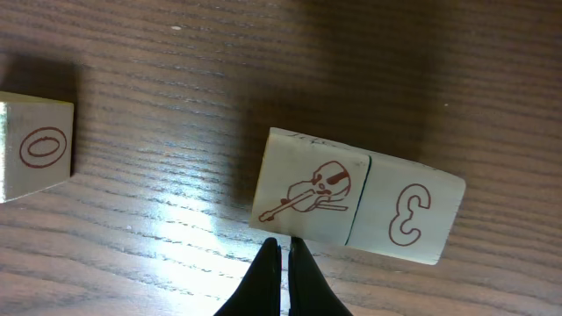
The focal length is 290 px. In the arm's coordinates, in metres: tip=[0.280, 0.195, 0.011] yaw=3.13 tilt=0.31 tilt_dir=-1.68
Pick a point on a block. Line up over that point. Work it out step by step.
Block: pixel (36, 118)
Where the gripper would land: (276, 234)
Gap right in the image ~ -0.079 m
Gap up in the image ~ 0.046 m
Image right, in the arm's axes = (cos(yaw), sin(yaw)) = (cos(3.13), sin(3.13)) = (-1.000, 0.012)
Image up, in the arm's axes = (-sin(yaw), cos(yaw)) = (-0.012, -1.000)
Move = gap right * image right + gap up * image up = -0.079 * (-1.000, 0.012) + 0.046 * (-0.012, -1.000) = (0.078, -0.047) m
New position = tip + move = (0.280, 0.195) + (0.078, -0.047) = (0.358, 0.148) m
Length of the move = sqrt(0.078**2 + (-0.047)**2) = 0.091 m
Lined up before moving (within 0.02 m)? 0.091 >= 0.02, so no
